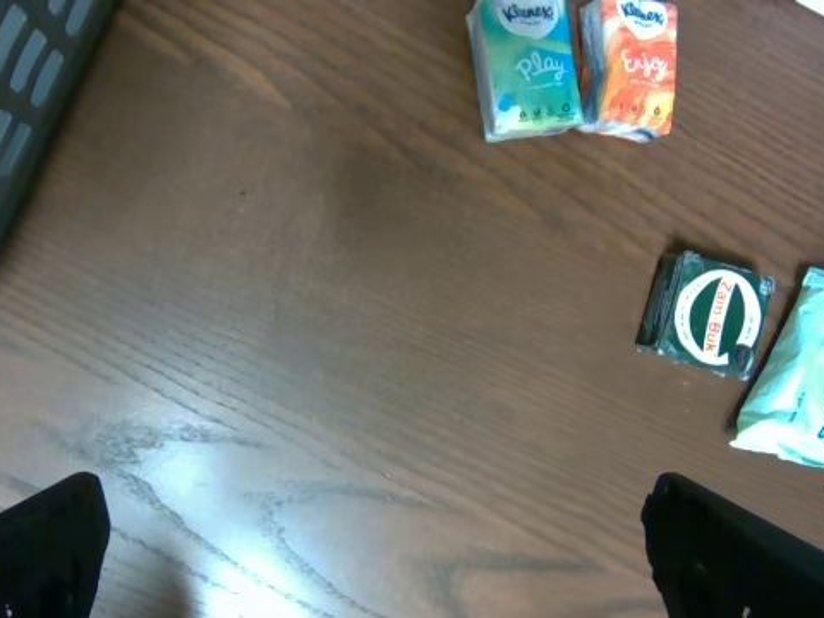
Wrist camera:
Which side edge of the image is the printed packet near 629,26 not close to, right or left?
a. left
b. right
a.

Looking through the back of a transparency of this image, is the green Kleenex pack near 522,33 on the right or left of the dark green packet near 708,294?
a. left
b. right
b.

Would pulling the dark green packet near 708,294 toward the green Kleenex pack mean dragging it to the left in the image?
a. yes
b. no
a.

